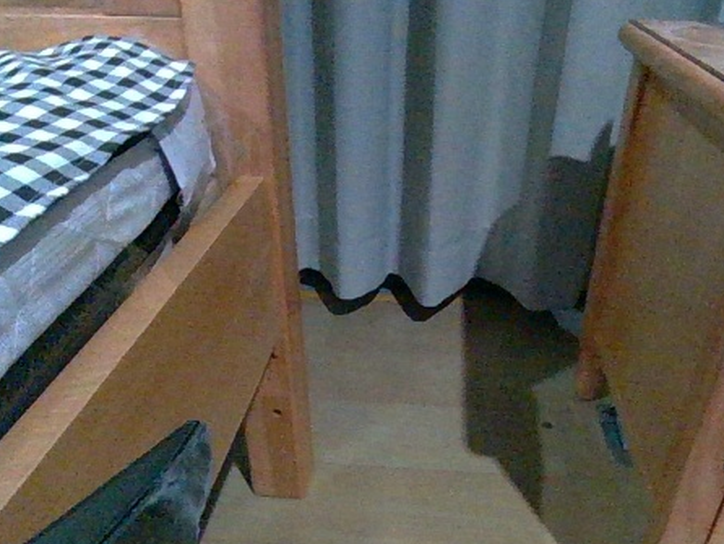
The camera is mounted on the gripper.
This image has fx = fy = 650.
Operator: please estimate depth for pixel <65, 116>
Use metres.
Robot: 0.372
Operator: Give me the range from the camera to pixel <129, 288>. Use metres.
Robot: 0.384
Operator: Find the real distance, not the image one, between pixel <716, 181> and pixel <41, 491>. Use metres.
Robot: 0.454
